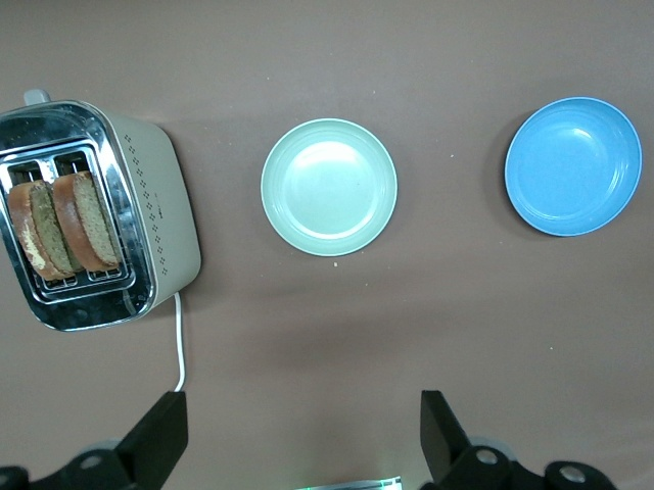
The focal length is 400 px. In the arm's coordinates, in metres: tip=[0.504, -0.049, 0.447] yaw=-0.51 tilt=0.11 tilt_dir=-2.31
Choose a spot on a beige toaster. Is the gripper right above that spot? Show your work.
Beige toaster: pixel (158, 203)
Where the gripper would land: (330, 233)
Gap right in the image: about -0.208 m
Gap up in the image: about 0.058 m
Image right, in the arm's axes = (cos(yaw), sin(yaw)) = (cos(-0.51), sin(-0.51)) = (0.873, -0.488)
Image up, in the arm's axes = (-sin(yaw), cos(yaw)) = (0.488, 0.873)
Move = gap right * image right + gap up * image up = -0.208 * (0.873, -0.488) + 0.058 * (0.488, 0.873) = (-0.153, 0.152) m
New position = tip + move = (0.504, -0.049) + (-0.153, 0.152) = (0.351, 0.103) m
Length of the move = sqrt((-0.153)^2 + 0.152^2) = 0.216 m
Lined up (within 0.02 m)? 0.216 >= 0.02, so no
